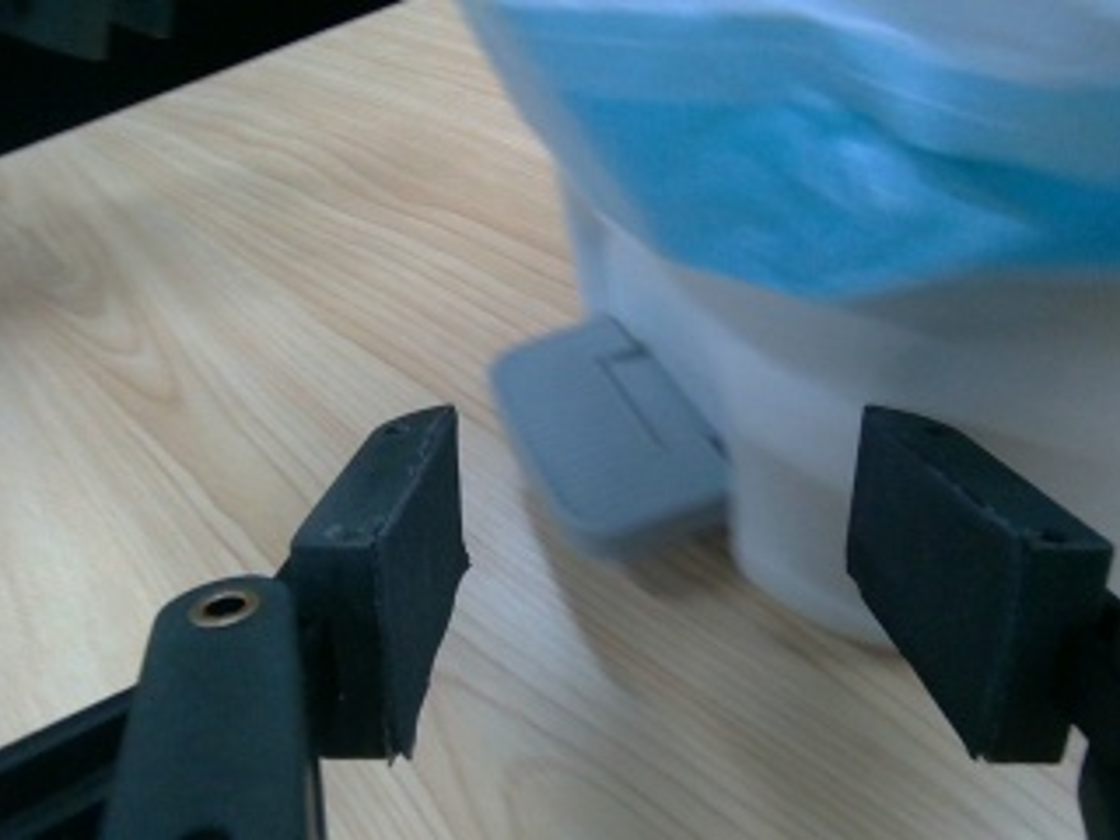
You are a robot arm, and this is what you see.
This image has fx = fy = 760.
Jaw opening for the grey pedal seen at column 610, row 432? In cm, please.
It's about 4.1 cm across.
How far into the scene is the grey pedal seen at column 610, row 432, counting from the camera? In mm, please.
The depth is 174 mm.
